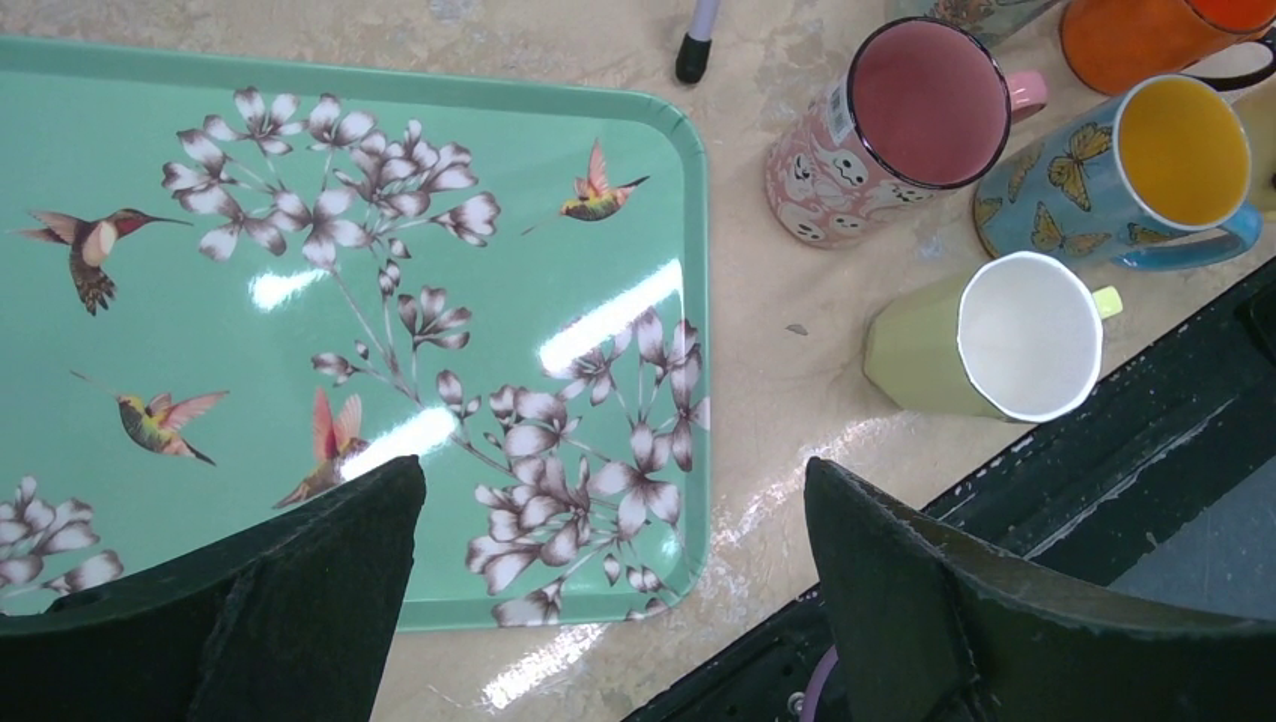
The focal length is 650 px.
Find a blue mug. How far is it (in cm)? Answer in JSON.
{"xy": [1136, 142], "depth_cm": 37.1}
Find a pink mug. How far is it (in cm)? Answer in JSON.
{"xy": [897, 139], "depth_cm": 32.5}
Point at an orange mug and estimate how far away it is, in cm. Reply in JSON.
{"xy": [1132, 38], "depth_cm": 41.7}
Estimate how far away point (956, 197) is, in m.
0.438
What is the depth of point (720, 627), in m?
0.385
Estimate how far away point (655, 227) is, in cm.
39.4
